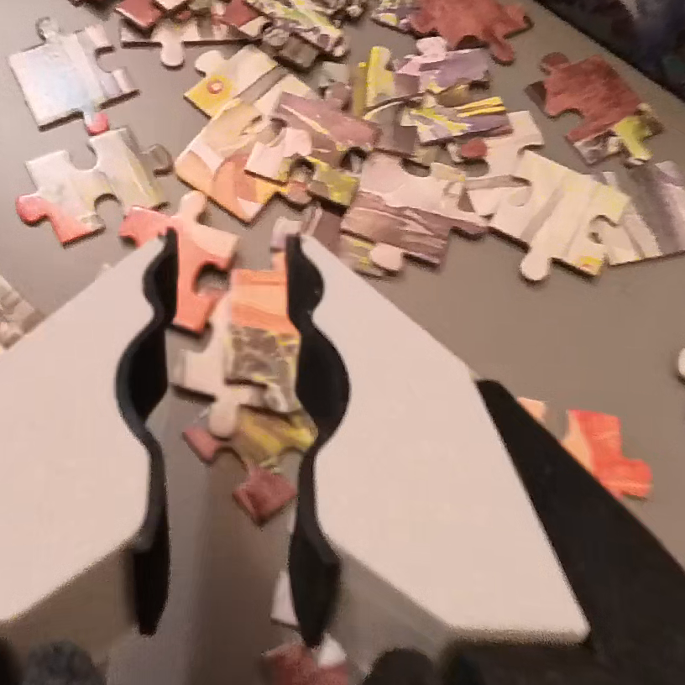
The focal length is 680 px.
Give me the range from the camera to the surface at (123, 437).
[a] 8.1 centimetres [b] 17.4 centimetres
a
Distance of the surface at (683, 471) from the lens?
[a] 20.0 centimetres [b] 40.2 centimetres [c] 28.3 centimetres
a
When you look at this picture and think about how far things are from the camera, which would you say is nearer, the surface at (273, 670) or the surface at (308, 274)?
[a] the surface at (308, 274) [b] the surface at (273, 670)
a
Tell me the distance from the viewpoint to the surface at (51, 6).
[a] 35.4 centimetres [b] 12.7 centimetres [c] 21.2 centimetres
c
